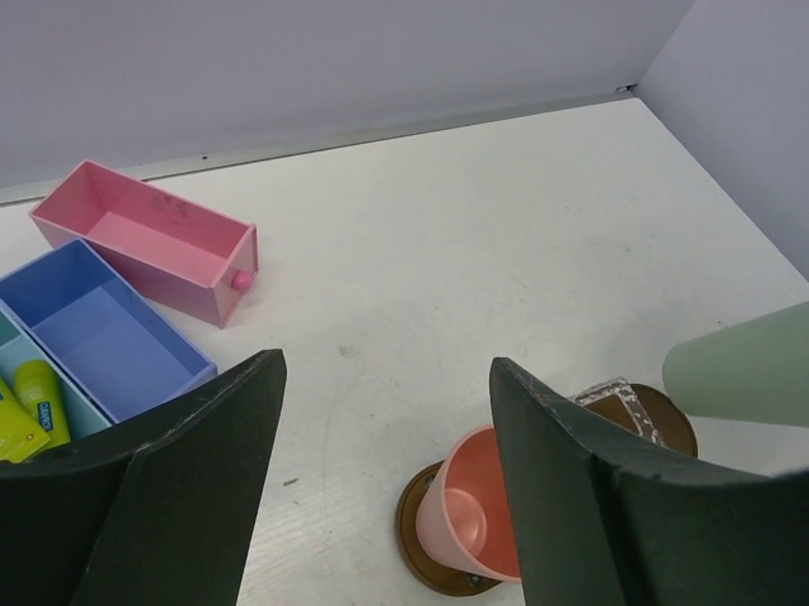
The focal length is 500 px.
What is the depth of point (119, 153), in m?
0.537
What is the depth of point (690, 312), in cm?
59.0
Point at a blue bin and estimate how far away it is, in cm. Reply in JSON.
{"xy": [116, 347], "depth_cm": 43.3}
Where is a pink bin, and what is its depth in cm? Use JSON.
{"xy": [190, 258], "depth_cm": 48.9}
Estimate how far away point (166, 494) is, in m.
0.079
